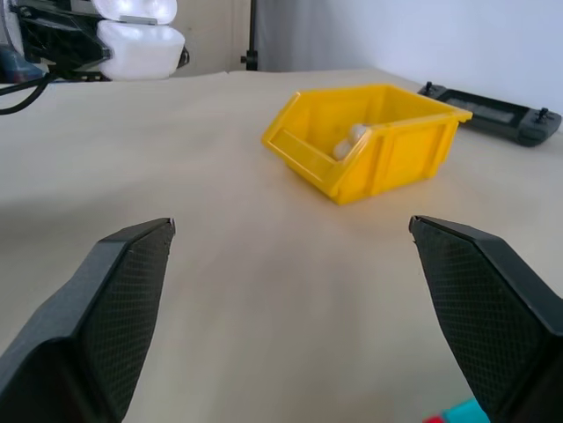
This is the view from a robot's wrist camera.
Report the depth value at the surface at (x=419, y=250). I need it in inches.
It's about 4 inches away.
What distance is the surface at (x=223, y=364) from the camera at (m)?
About 0.18 metres from the camera.
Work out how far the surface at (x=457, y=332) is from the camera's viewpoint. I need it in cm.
Maybe 8 centimetres.
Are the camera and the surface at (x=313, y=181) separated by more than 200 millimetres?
yes
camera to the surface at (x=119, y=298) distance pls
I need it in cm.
Around 7 centimetres.
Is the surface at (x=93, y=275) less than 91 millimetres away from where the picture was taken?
yes
